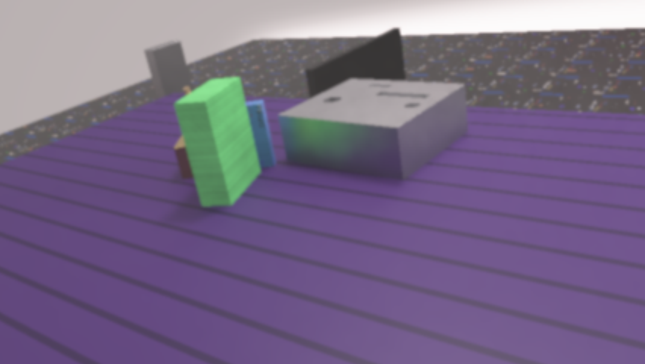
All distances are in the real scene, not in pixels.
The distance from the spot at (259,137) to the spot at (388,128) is 19.1 centimetres.
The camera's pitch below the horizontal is 24°.
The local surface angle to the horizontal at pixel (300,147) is 90°.
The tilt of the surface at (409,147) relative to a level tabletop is 90°.
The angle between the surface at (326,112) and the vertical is 88°.
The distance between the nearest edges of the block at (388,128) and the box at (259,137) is 1.5 centimetres.
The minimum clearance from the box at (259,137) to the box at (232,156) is 1.2 centimetres.
